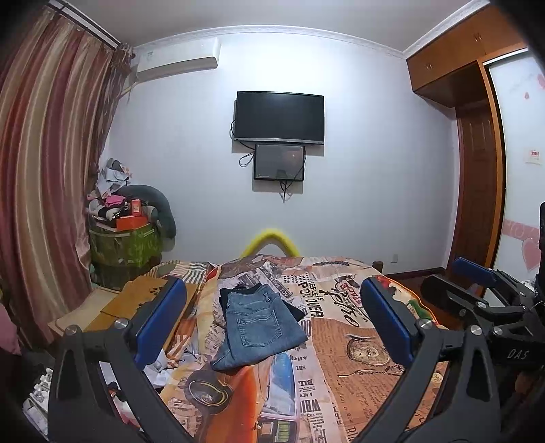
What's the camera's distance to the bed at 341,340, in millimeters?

About 492 millimeters from the camera.

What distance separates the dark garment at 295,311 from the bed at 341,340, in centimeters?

I'd say 16.7 centimeters.

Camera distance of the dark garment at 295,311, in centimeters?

Estimated at 58.9 centimeters.

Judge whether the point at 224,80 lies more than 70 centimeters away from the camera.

Yep

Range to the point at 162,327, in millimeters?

It's roughly 84 millimeters from the lens.

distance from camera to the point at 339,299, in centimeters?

Estimated at 73.4 centimeters.

